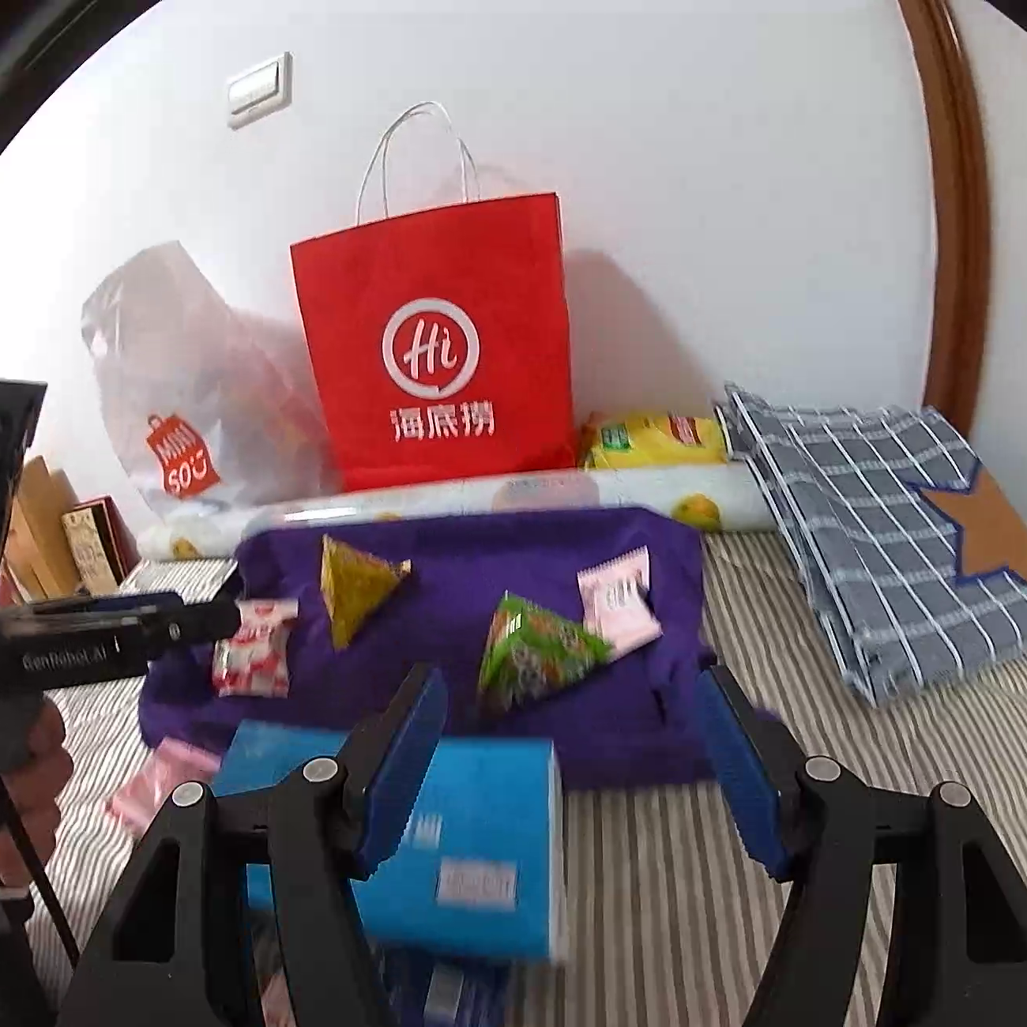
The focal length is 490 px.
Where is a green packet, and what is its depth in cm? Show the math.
Position in the image: (537, 654)
Opposite edges: (519, 705), (560, 616)
Size in pixels = sqrt((560 - 519)^2 + (705 - 616)^2) = 98 px
Physical size: about 5.2 cm
Depth = focal length * physical size / size in pixels = 490 * 5.2 / 98 = 26.0 cm
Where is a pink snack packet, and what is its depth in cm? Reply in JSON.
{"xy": [611, 590], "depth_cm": 30.0}
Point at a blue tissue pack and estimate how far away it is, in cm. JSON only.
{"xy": [471, 882], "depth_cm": 13.0}
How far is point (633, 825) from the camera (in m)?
0.199
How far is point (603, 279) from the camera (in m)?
0.435
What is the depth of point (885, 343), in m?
0.453
